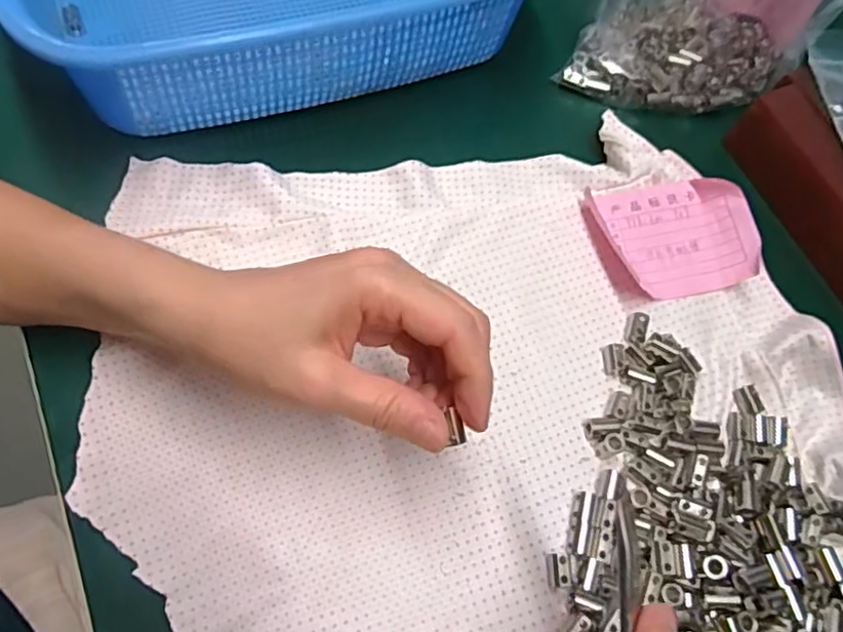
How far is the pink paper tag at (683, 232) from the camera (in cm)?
33.3
